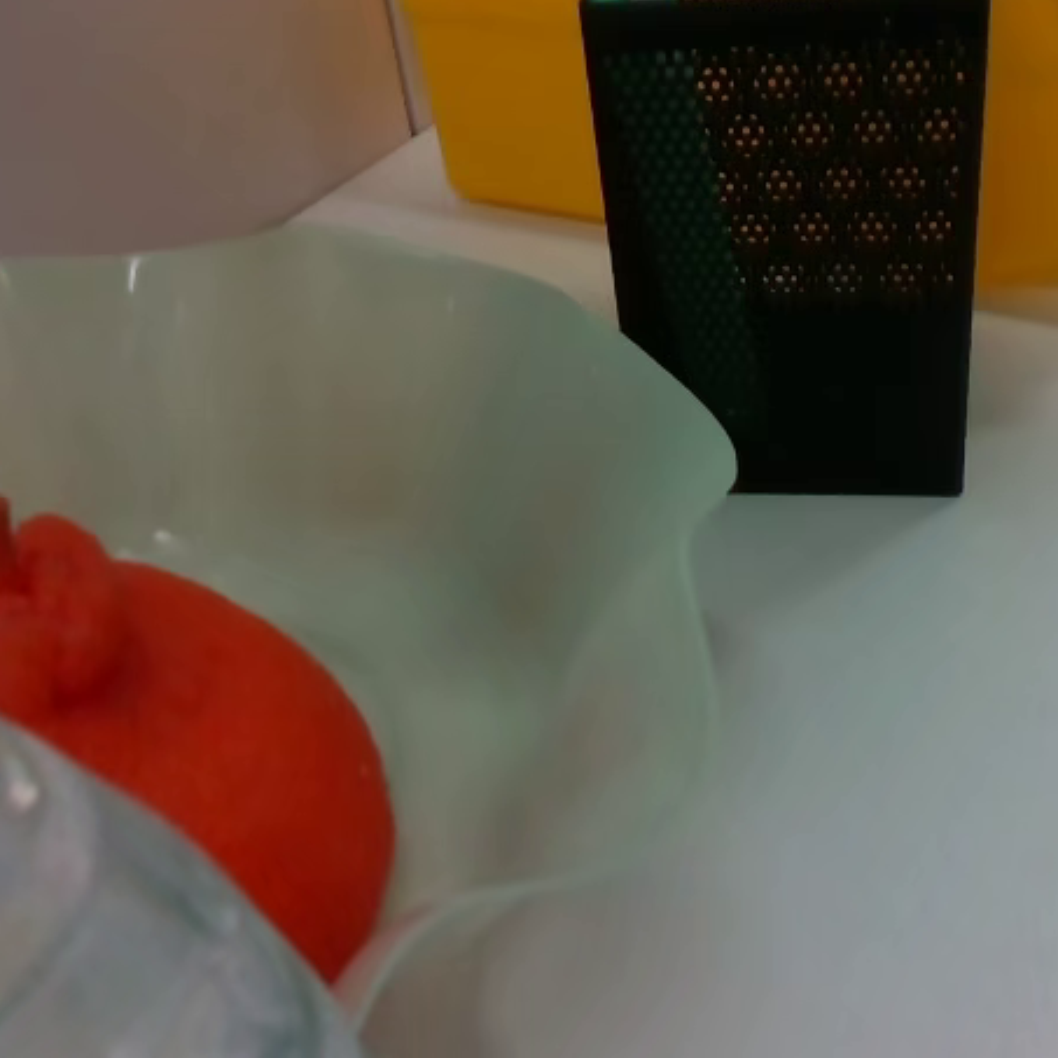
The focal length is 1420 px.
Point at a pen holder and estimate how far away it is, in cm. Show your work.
Pixel: (799, 218)
Edge pixels: (606, 217), (977, 217)
Apparent size = 977 - 606 = 371 px
Actual size: about 7.0 cm
Distance from the camera = focal length * actual size / apparent size = 1420 * 7.0 / 371 = 26.8 cm
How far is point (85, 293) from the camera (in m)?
0.299
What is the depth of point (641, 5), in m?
0.247
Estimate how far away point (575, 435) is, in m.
0.262
